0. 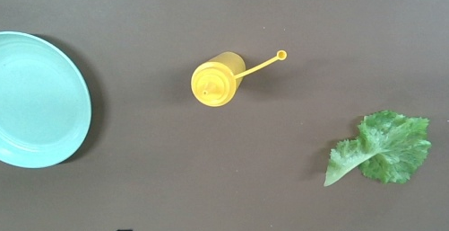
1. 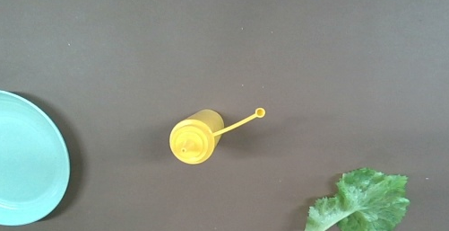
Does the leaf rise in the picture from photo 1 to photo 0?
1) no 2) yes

2) yes

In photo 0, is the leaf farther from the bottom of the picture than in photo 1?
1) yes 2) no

1) yes

